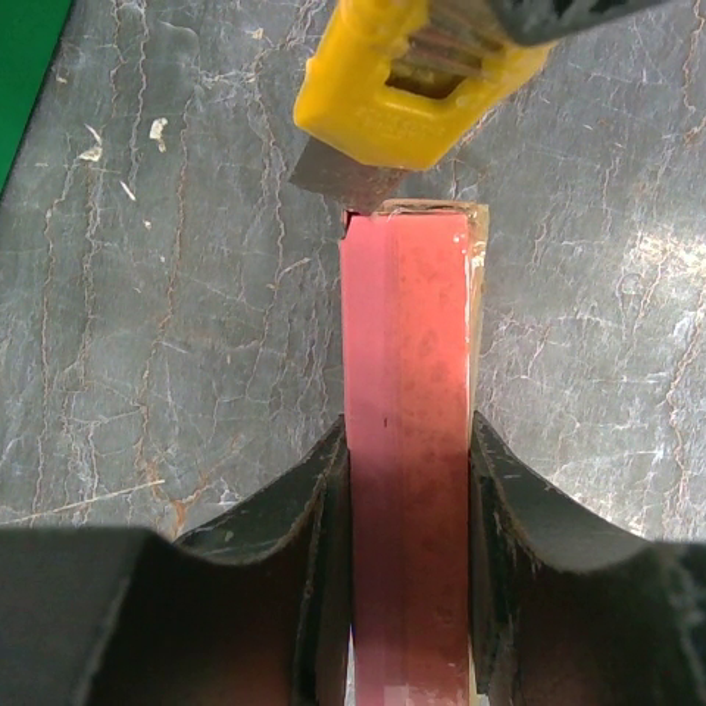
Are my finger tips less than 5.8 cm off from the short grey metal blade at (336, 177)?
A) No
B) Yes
A

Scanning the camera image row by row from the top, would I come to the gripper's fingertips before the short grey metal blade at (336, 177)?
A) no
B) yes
A

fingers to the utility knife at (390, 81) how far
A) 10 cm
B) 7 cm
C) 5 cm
A

